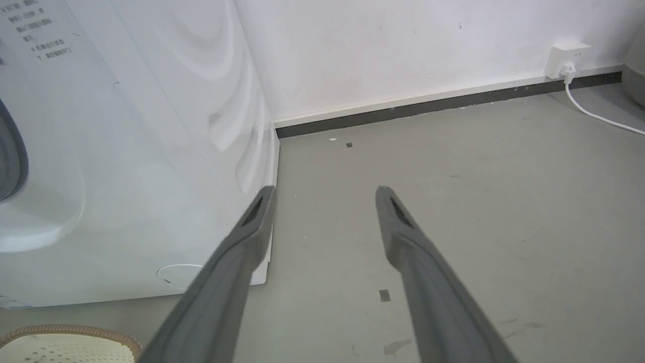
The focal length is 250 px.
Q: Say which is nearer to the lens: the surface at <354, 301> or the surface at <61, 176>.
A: The surface at <61, 176>.
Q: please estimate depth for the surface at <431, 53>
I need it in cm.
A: 68.5 centimetres.
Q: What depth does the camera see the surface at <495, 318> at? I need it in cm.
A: 39.2 centimetres.
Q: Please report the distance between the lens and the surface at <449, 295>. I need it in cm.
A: 6.6 centimetres.
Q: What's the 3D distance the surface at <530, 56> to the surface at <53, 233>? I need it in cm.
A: 116.8 centimetres.
